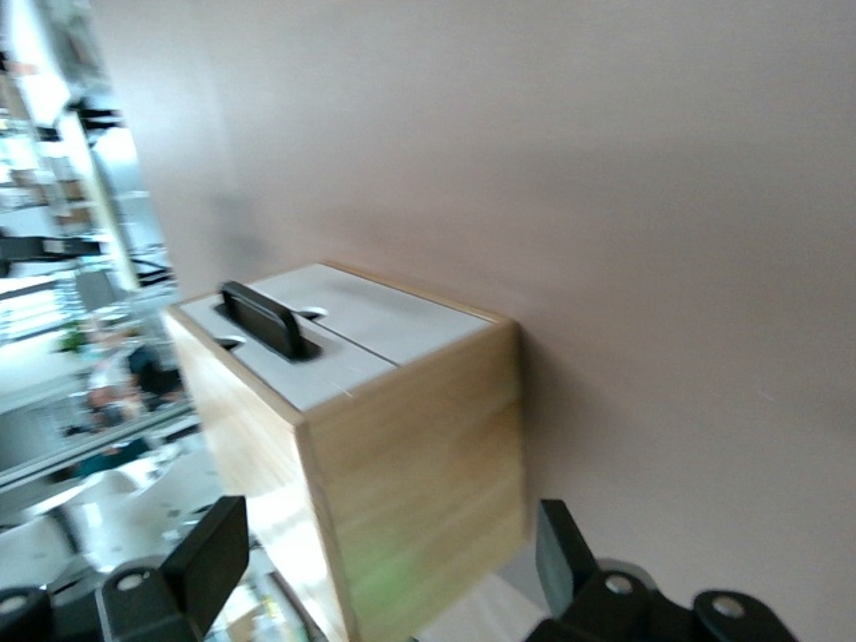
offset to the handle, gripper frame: left: 5 inches; up: 1 inch; forward: 10 inches
